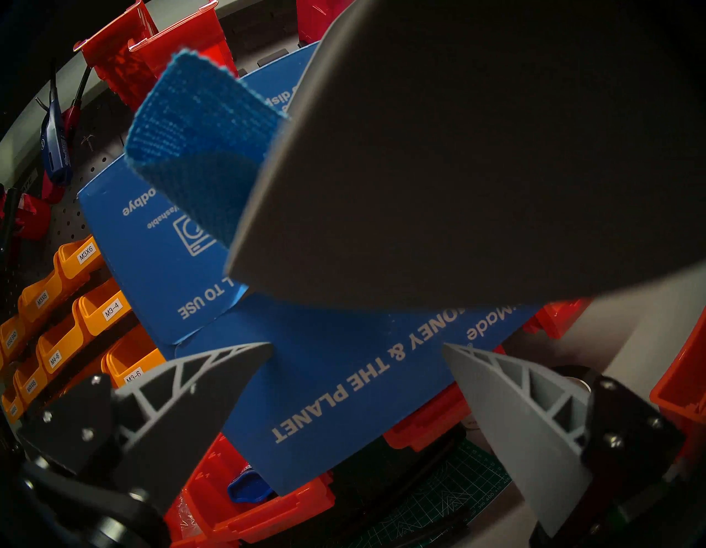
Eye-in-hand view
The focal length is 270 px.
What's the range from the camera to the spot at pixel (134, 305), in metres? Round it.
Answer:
about 0.11m
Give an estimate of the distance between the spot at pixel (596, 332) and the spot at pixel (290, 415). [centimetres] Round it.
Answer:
about 36cm
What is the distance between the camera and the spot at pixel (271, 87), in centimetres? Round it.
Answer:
about 11cm
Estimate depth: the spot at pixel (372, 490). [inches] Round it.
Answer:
about 10in
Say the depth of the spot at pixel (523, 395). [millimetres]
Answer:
about 64mm
